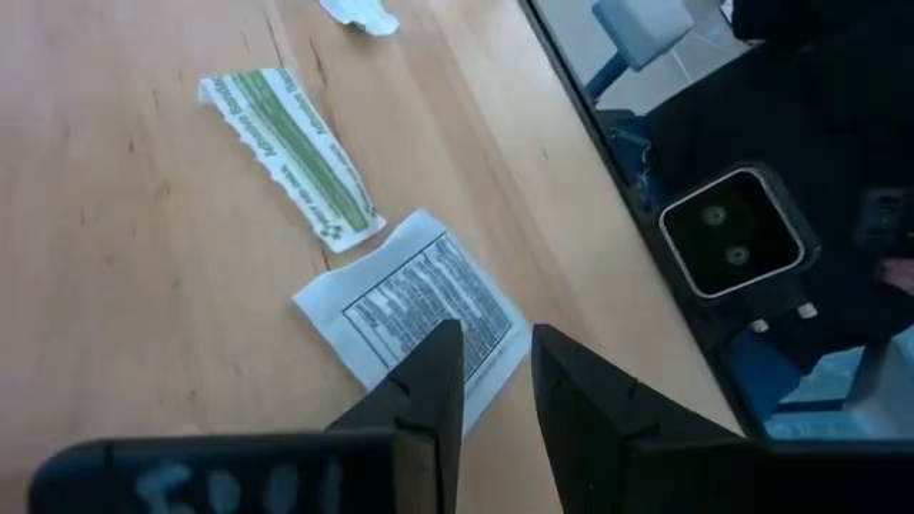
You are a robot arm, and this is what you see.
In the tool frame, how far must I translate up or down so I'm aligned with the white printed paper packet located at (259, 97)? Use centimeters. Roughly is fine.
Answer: 5 centimetres up
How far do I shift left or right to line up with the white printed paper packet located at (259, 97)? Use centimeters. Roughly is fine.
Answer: 6 centimetres to the left
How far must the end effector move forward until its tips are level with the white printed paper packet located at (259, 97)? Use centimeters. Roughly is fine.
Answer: approximately 3 centimetres
